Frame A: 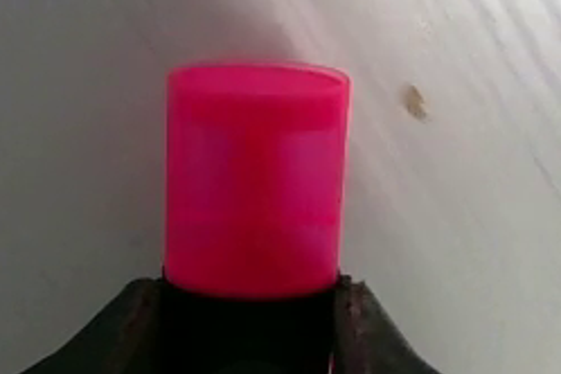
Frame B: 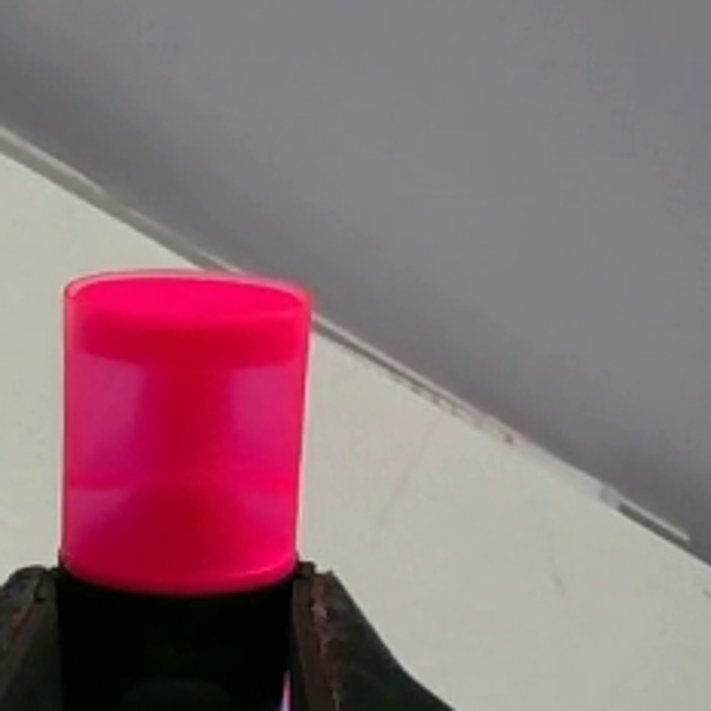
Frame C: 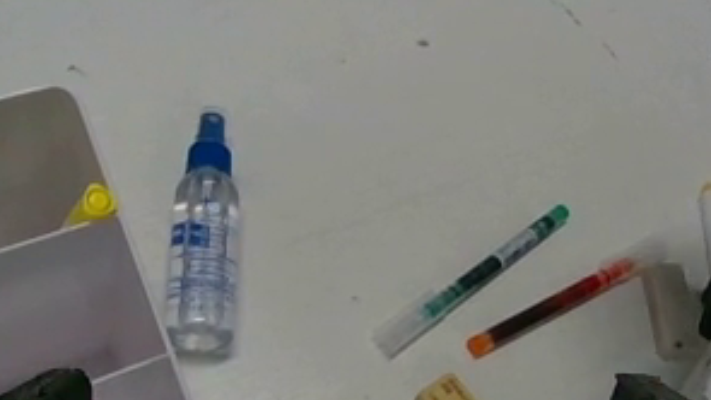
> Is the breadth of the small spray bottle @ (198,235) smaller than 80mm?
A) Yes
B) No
A
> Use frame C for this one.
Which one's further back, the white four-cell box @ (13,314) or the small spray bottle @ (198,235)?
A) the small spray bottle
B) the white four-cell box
A
